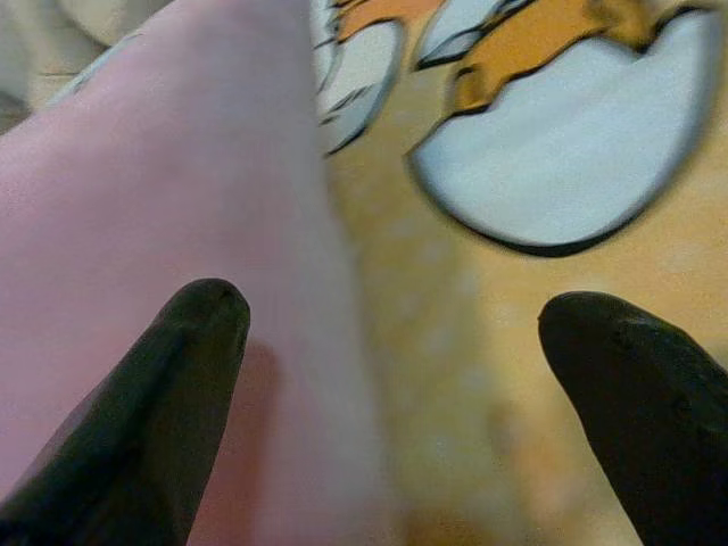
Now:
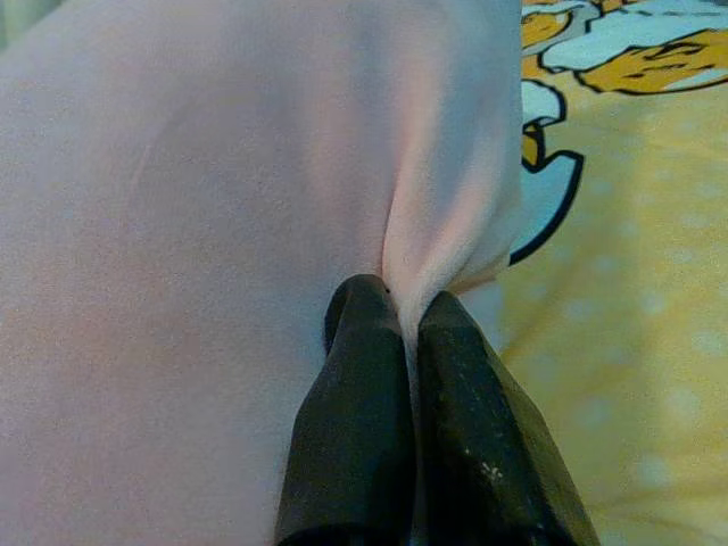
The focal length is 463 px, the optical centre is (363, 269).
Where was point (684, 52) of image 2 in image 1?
out of view
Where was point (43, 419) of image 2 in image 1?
out of view
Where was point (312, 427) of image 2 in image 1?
on the gripper
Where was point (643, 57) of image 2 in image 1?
out of view
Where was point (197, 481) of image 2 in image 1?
out of view
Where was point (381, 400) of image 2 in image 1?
on the gripper
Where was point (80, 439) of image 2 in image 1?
out of view
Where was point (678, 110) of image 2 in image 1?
out of view
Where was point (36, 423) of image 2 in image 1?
out of view
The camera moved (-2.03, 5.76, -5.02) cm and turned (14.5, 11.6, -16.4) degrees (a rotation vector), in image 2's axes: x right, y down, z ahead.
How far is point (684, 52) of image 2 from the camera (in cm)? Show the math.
Match in image 1: out of view, so can't triangulate
Estimated depth ≈ 35.9 cm
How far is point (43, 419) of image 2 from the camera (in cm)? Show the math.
Match in image 1: out of view, so can't triangulate
Estimated depth ≈ 7.5 cm
